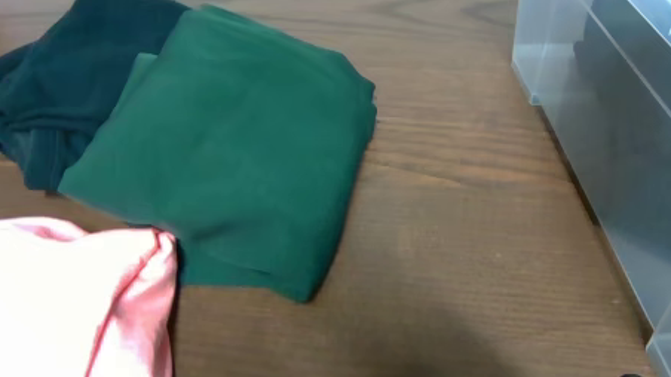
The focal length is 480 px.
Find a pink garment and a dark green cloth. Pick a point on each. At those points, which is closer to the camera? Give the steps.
Pink garment: pixel (30, 299), depth ~ 20.1 cm
Dark green cloth: pixel (221, 158), depth ~ 23.8 cm
Compare the depths: 20.1 < 23.8
Closer: pink garment
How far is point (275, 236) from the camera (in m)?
0.242
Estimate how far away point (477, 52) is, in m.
0.422
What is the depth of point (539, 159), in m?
0.327
